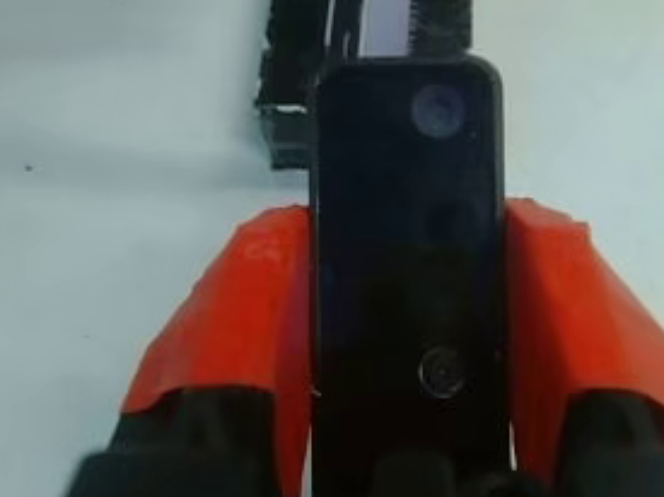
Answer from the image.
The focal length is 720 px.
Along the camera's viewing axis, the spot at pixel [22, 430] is 17.2 cm out.
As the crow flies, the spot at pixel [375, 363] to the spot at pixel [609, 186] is 11.1 cm.
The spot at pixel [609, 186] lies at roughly 19.0 cm from the camera.
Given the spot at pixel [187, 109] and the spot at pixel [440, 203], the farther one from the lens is the spot at pixel [187, 109].
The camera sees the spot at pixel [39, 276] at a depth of 19.1 cm.
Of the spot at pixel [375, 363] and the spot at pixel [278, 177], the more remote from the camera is the spot at pixel [278, 177].
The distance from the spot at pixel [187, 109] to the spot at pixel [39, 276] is 6.2 cm.
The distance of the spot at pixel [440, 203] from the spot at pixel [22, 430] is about 11.8 cm.
